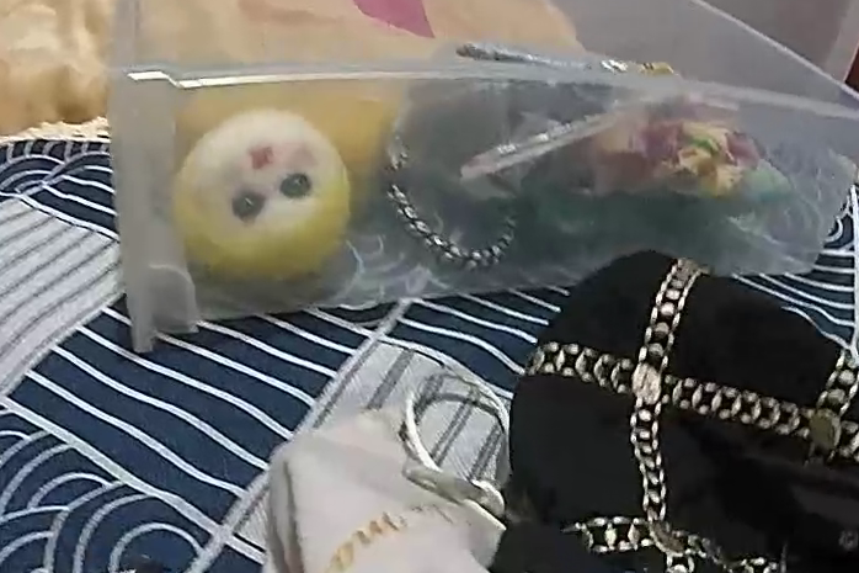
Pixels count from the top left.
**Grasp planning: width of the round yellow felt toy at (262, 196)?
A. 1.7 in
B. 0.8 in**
A

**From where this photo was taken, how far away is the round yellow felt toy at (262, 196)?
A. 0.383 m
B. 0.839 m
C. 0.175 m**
C

